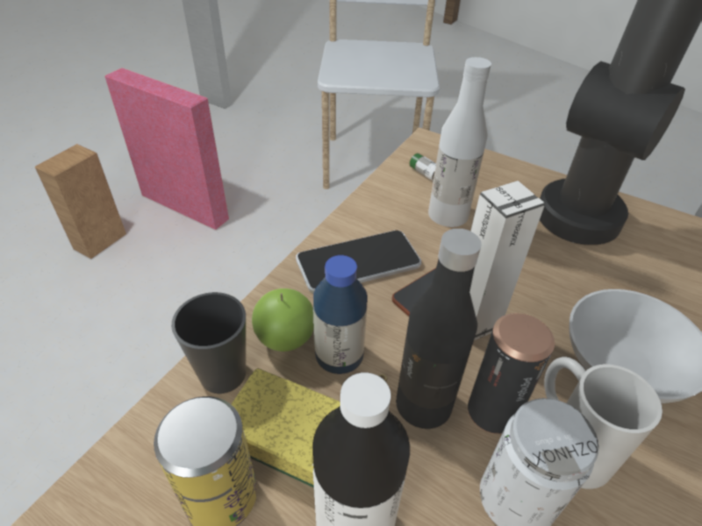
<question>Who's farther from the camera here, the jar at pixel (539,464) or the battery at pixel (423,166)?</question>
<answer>the battery</answer>
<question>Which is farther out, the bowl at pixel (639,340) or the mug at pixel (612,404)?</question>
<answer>the bowl</answer>
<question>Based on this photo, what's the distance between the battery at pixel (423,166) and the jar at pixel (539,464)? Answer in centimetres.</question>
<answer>54.6 cm</answer>
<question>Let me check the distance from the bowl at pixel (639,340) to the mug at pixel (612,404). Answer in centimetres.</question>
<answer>15.8 cm</answer>
